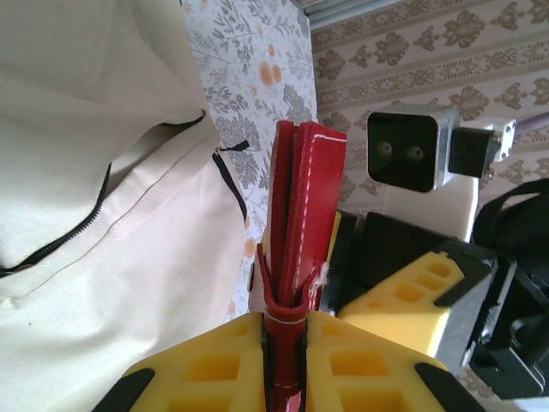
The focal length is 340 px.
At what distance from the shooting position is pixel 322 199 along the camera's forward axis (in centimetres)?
8.2

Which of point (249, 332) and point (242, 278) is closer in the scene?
point (249, 332)

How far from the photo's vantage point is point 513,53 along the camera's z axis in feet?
1.950

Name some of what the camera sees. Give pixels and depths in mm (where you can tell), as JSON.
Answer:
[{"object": "backpack", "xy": [104, 172]}, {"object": "snap case", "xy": [300, 223], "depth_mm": 75}, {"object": "black zip", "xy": [87, 221], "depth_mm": 192}]

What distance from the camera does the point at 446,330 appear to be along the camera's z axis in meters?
0.117

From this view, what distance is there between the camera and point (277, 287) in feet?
0.261

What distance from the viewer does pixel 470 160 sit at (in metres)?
0.157

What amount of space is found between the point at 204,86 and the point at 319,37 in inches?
18.57

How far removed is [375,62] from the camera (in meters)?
0.716

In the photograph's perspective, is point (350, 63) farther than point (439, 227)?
Yes

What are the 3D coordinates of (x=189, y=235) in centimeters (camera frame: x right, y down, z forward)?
(-8.8, 2.9, 33.2)

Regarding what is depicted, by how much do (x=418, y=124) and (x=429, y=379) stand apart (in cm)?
13.1

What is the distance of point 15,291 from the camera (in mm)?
167

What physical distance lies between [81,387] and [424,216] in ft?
0.847

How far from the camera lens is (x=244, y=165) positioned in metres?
0.487

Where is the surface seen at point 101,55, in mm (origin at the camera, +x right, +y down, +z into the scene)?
(-125, -108, 235)

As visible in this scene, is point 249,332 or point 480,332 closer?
point 249,332

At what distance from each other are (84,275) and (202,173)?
0.155 m
